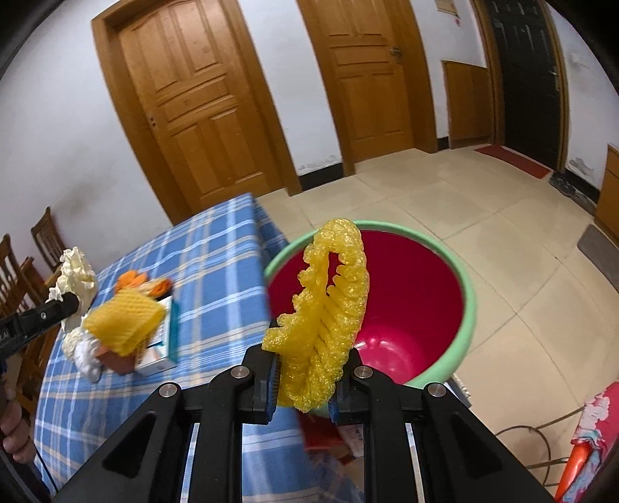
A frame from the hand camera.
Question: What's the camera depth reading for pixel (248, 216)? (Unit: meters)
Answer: Maybe 0.370 m.

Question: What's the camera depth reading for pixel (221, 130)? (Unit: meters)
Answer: Maybe 1.441 m.

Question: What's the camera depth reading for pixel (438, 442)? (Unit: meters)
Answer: Maybe 0.044 m.

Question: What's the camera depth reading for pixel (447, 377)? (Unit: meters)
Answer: Maybe 0.140 m.

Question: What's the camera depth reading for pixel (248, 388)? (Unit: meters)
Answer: Maybe 0.073 m.

